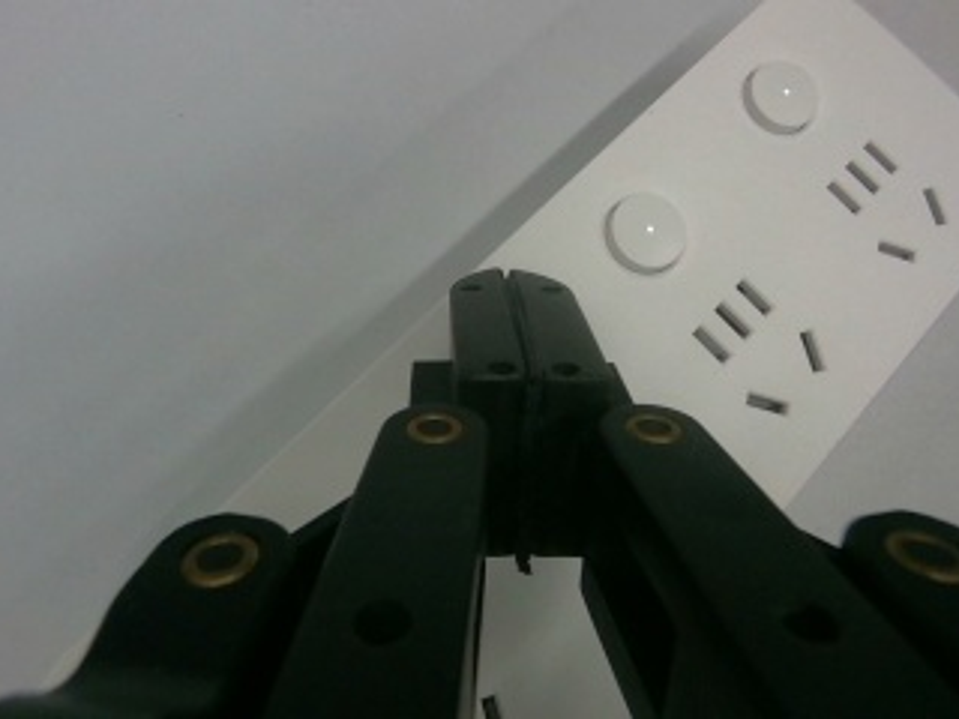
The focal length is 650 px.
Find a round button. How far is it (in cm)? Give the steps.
Location: (645, 232)
Endpoints: (645, 193), (645, 274)
Apparent size = 274 − 193 = 81 px
Physical size ≈ 1.6 cm
Distance = focal length × physical size / apparent size = 650 × 1.6 / 81 = 12.8 cm
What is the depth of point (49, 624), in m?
0.12
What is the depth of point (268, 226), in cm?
14.5
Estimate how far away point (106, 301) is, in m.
0.14
